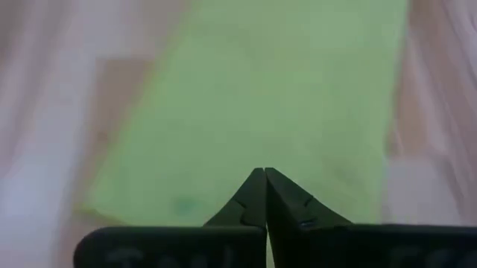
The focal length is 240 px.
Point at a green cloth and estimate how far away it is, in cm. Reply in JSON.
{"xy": [267, 96], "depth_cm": 15.6}
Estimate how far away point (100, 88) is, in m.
0.156
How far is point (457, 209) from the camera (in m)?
0.134
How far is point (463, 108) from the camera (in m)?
0.156
